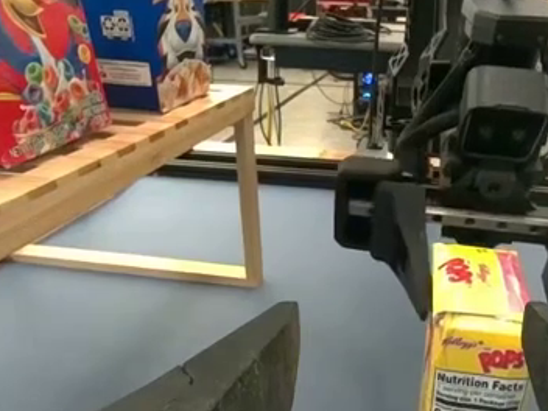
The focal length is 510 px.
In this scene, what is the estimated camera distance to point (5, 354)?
0.39 meters

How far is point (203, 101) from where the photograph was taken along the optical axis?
344 millimetres

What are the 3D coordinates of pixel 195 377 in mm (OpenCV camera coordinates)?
(-11, 24, 72)

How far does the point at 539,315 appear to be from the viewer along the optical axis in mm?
89

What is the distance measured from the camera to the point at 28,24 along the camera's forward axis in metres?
0.22

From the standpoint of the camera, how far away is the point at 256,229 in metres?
0.44

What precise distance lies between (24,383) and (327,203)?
372mm

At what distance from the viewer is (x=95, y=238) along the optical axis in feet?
1.83

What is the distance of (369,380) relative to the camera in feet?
1.07

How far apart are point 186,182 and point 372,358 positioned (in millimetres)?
430

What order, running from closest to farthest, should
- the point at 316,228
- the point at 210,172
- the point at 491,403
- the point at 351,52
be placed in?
the point at 491,403 → the point at 316,228 → the point at 210,172 → the point at 351,52

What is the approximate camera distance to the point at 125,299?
45.1 centimetres

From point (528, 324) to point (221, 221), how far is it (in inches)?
19.92

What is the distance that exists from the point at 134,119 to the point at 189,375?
245mm

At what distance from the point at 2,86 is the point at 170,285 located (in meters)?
0.28

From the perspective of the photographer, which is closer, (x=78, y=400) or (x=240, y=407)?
(x=240, y=407)

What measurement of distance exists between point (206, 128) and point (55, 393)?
19.5 centimetres

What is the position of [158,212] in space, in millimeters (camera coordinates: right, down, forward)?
(-131, 9, 620)

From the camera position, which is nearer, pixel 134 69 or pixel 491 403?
pixel 491 403

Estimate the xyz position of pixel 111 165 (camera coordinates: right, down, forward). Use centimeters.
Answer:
(-7.0, -1.7, 24.0)

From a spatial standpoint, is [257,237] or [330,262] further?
[330,262]

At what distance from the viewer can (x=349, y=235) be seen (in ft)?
1.03

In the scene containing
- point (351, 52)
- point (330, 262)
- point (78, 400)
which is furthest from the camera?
point (351, 52)
